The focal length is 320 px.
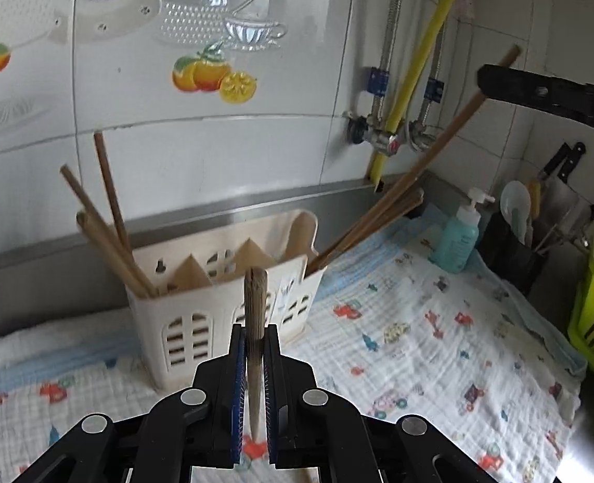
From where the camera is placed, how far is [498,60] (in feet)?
1.523

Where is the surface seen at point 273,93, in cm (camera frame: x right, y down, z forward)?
(-2.4, -17.7, 35.6)

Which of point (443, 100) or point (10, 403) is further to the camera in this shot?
point (443, 100)

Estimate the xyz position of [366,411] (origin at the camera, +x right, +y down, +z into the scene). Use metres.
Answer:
(0.080, 0.182, 0.307)

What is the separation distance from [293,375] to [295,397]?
10 millimetres

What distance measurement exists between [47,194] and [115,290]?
0.454ft

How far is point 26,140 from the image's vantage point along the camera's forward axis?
20.5cm

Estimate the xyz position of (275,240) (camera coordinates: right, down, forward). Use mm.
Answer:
(-23, -1, 341)

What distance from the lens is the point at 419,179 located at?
0.660m

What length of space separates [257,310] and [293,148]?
343 mm

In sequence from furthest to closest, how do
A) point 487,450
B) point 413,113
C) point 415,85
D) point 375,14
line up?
point 413,113, point 415,85, point 375,14, point 487,450

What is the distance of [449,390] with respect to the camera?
0.343 m

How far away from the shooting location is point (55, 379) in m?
0.245

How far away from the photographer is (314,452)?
6.6 centimetres

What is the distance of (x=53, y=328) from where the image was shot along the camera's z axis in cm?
26.9

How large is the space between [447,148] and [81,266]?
691mm

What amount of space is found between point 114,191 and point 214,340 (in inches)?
5.99

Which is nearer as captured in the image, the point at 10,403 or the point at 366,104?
the point at 10,403

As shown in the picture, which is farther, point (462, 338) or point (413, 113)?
point (413, 113)

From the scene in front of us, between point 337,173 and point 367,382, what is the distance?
318mm

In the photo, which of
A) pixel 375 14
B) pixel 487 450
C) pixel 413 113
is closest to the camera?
pixel 487 450

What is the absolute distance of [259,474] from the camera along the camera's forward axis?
0.231m

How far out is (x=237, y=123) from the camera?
1.147 ft
